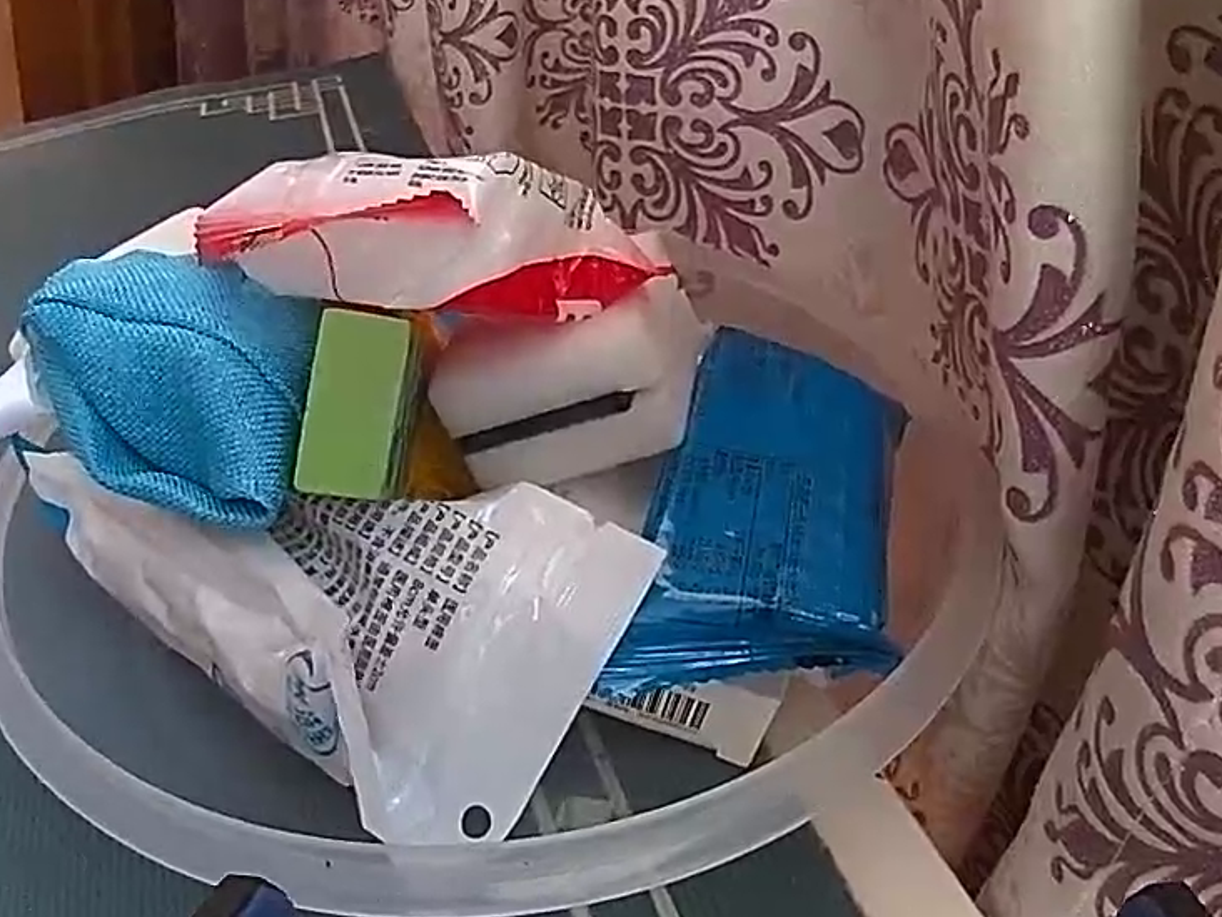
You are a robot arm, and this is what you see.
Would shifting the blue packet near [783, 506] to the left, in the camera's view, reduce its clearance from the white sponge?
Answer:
yes
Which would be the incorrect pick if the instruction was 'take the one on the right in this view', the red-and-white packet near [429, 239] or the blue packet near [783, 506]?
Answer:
the red-and-white packet
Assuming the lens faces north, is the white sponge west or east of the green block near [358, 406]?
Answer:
east
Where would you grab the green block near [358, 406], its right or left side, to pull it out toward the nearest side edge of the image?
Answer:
left
